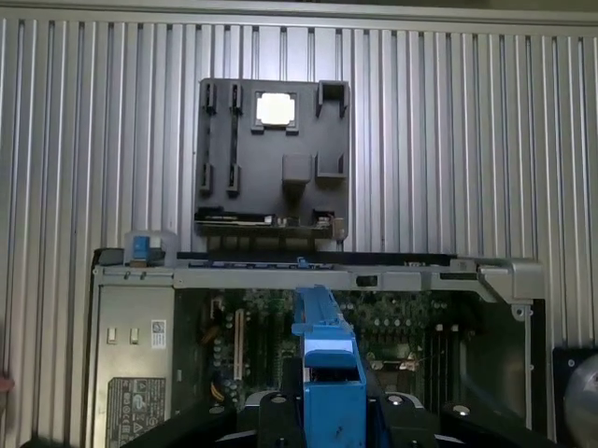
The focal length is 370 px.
- Hey, which is nearer the camera, the tray at (270,158) or the PSU at (132,373)?
- the PSU
- Hey, which is nearer the camera, the case wall at (318,276) or the table at (467,139)?
- the case wall
- Hey, which is nearer the camera, the spot at (568,175) or the spot at (146,401)?
- the spot at (146,401)
